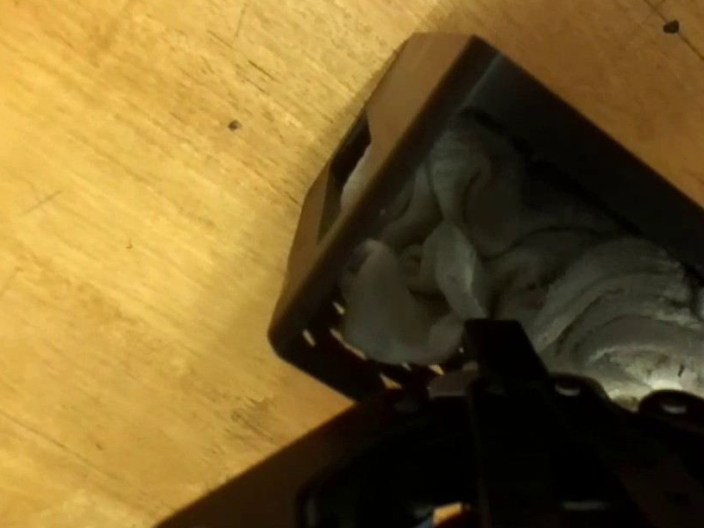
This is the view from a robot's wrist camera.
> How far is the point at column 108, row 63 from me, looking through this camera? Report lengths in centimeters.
24.6 cm.
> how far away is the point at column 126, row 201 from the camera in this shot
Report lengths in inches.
10.3 in.
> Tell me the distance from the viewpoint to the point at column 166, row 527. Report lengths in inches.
3.5 in.
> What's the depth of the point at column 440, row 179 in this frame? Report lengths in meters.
0.195 m.
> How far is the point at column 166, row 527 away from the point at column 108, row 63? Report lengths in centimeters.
20.4 cm.
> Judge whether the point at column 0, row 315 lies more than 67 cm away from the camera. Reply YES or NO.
NO.
